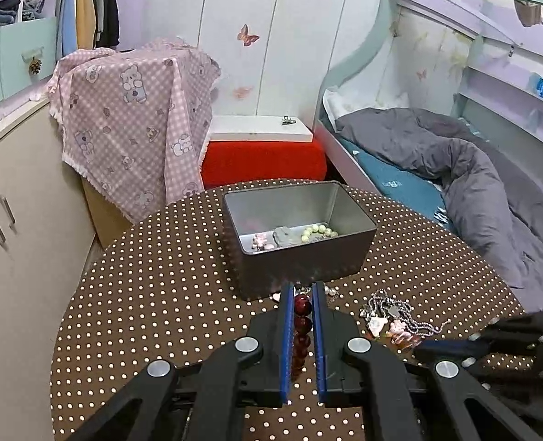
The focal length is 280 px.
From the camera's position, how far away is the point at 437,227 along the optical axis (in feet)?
1.31

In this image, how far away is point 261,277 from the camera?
0.834ft

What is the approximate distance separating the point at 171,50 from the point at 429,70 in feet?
5.52

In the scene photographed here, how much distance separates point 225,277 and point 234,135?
1230 mm

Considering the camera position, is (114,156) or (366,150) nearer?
(114,156)

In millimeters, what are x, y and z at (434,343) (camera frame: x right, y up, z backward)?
(128, -100, -185)

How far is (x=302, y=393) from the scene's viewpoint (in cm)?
19.9

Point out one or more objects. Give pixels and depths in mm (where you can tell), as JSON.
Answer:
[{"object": "tin", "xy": [301, 230], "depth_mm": 354}, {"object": "bead bracelet", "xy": [301, 331]}]

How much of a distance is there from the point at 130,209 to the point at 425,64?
6.504 ft

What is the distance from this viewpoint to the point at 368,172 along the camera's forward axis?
1.16m

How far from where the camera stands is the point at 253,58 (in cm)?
142.6

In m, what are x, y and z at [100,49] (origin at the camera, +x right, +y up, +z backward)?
(-0.733, 0.697, -0.862)

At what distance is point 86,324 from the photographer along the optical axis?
22.0cm

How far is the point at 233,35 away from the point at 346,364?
1652 mm

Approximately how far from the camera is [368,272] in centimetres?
31.3

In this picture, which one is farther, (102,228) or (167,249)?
(102,228)

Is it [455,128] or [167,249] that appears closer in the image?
[167,249]

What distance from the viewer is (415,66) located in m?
1.55
